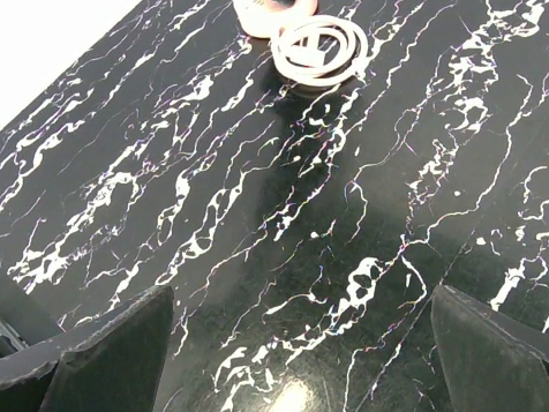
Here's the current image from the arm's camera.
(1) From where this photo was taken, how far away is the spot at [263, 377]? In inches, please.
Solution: 13.3
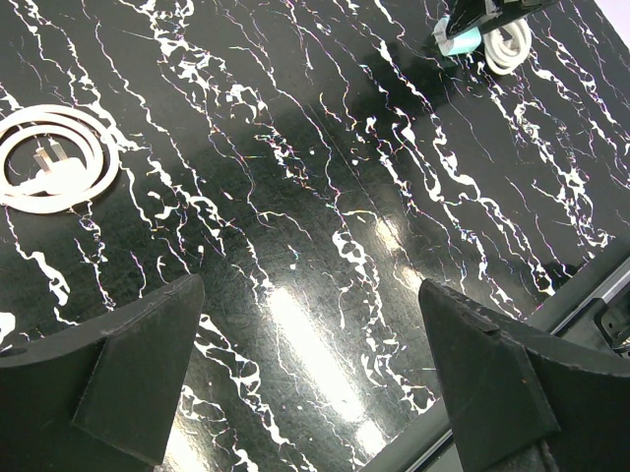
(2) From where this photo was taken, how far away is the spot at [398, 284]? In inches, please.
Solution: 16.0
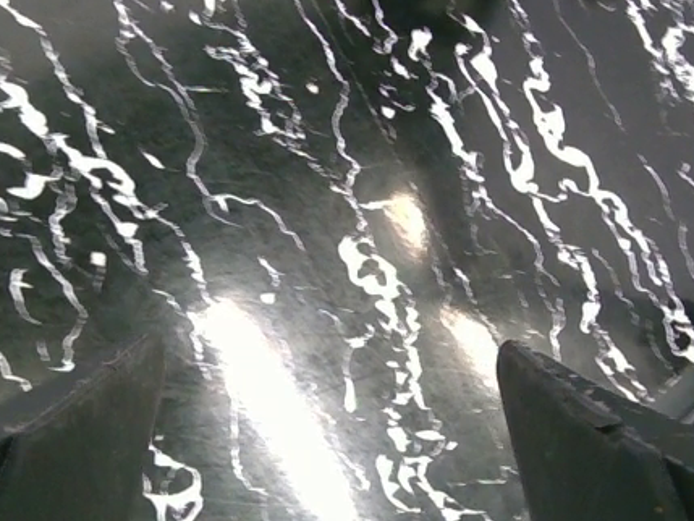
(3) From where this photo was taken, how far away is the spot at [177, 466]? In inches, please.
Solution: 12.6
